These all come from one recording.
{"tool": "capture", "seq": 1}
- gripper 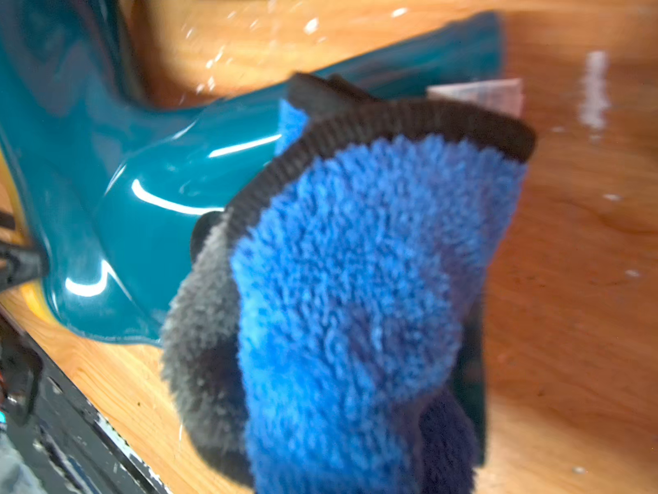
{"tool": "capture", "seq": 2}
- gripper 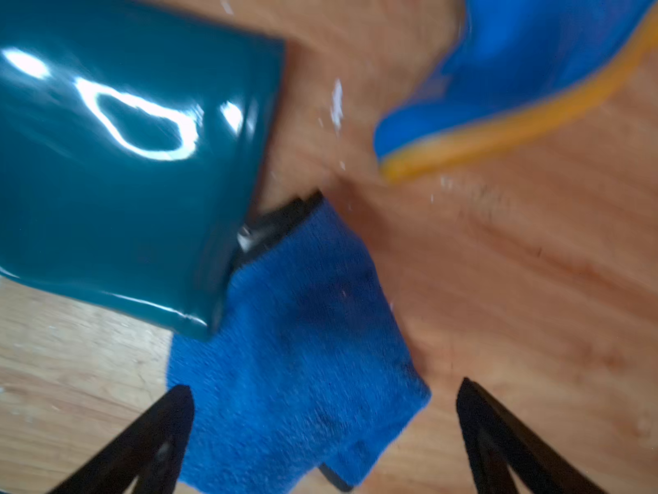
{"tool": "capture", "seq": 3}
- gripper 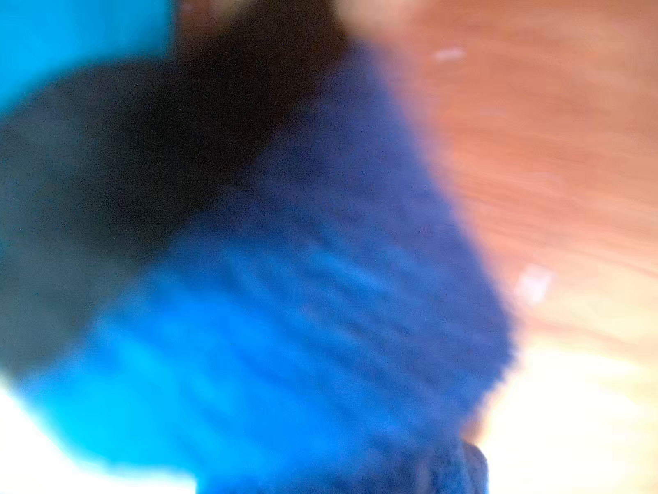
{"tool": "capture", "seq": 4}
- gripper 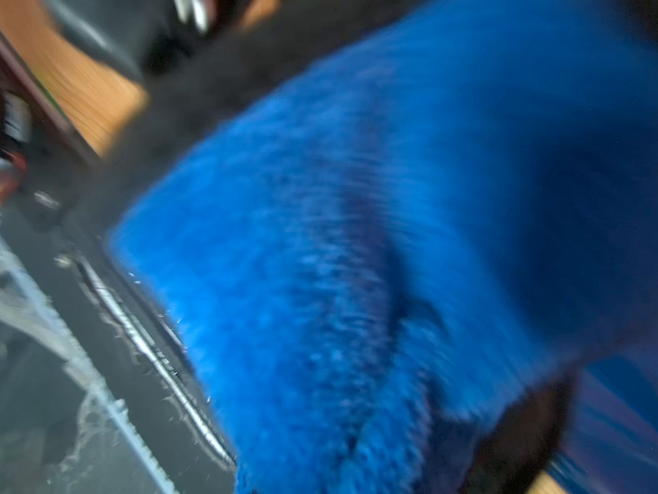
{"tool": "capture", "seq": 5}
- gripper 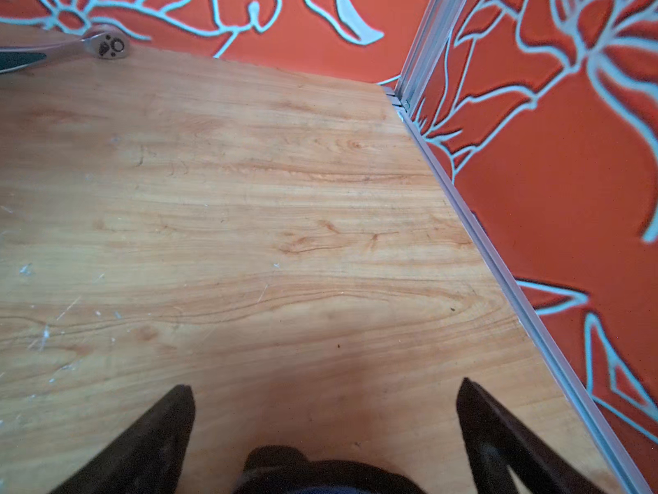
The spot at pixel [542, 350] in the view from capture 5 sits 226 mm from the camera.
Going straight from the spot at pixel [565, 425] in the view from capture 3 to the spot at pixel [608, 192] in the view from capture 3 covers 100 mm.
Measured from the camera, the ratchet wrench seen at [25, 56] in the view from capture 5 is 249 mm away.
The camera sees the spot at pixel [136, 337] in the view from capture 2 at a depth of 178 mm.
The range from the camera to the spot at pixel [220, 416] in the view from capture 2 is 155 mm.
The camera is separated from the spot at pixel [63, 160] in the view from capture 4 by 241 mm.
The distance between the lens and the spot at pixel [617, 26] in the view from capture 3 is 75 mm.
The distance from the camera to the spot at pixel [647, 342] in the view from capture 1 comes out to 103 mm.
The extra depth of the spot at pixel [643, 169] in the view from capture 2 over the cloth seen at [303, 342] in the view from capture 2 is 69 mm.
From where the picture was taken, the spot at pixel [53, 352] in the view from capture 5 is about 139 mm away.
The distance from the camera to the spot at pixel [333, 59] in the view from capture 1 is 157 mm.
